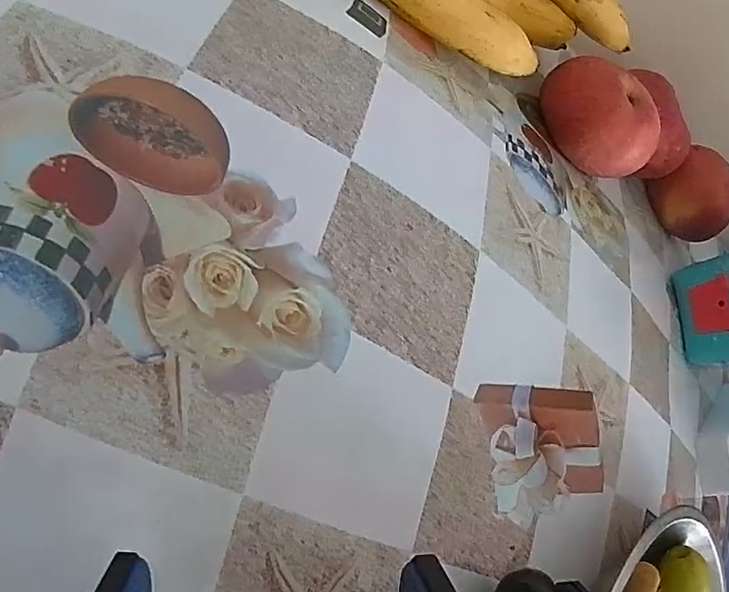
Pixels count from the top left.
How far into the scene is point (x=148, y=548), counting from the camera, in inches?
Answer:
I'd estimate 4.8 in.
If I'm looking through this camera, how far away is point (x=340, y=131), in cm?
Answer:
20.2 cm.
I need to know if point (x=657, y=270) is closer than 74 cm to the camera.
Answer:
yes
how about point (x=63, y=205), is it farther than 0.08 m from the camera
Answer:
yes
